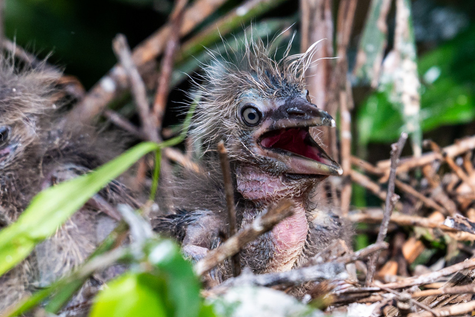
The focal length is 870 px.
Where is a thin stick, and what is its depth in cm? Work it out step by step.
Position in the image: (387, 202)
Edge pixels: (368, 285), (403, 132)
Size in pixels = sqrt((403 - 368)^2 + (285 - 132)^2) = 157 px
Physical size: about 8.8 cm
Depth = focal length * physical size / size in pixels = 870 * 8.8 / 157 = 48.8 cm
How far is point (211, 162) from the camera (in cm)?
56.2
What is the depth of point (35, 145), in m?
0.601
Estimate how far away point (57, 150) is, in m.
0.606
